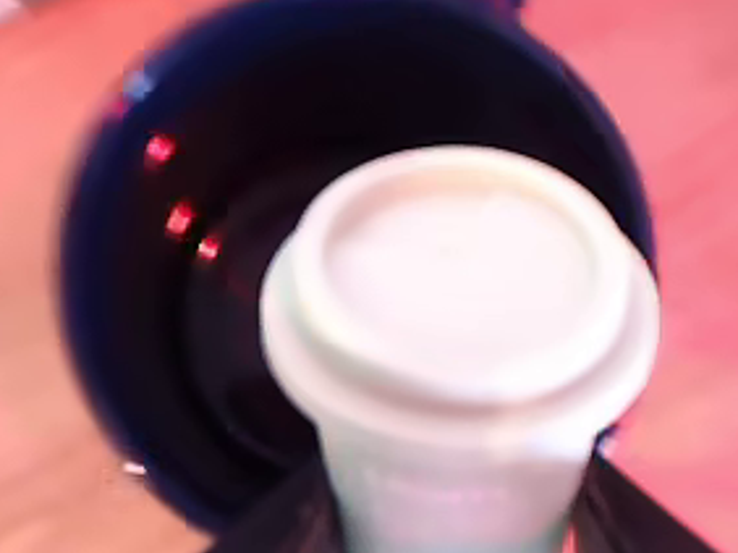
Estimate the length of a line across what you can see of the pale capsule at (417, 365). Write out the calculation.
Real span ~ 3.1 cm
Edge pixels: (262, 289), (593, 452)
Span in the image = sqrt((593 - 262)**2 + (452 - 289)**2) = 369 px
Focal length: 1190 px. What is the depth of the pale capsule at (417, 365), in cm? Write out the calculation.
Depth = focal length * real span / span in the image = 1190 * 3.1 / 369 = 10.0 cm
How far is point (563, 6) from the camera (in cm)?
25.4
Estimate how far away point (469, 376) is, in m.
0.092
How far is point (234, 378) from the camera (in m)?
0.224
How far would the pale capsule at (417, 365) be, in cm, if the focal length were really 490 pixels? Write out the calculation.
Depth = focal length * real span / span in the image = 490 * 3.1 / 369 = 4.1 cm
